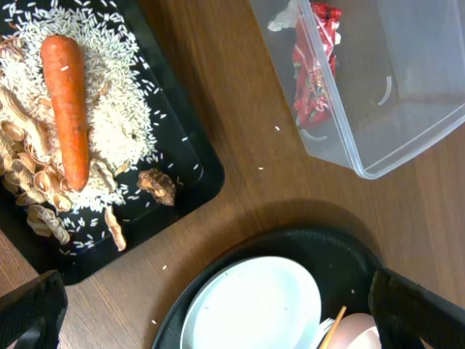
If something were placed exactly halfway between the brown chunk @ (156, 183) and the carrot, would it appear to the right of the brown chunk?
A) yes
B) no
B) no

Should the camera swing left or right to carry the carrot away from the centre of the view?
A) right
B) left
A) right

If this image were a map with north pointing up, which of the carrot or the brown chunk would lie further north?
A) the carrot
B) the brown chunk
A) the carrot

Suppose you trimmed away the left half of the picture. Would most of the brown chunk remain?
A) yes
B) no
B) no

